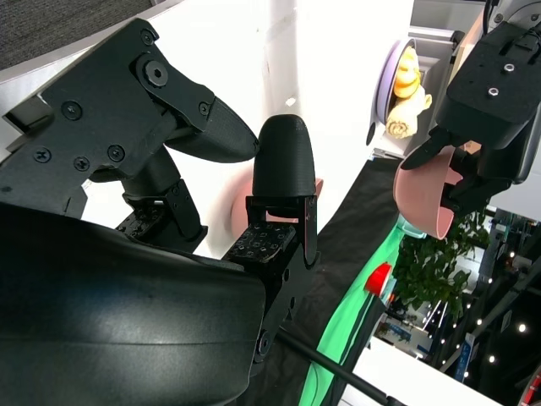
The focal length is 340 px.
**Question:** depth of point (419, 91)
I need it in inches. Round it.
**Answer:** 27 inches

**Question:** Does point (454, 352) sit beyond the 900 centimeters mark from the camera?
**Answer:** no

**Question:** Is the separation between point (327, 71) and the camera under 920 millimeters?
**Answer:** yes

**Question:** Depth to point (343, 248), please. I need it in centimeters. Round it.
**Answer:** 96 centimeters

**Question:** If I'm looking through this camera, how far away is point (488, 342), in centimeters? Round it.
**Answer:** 514 centimeters

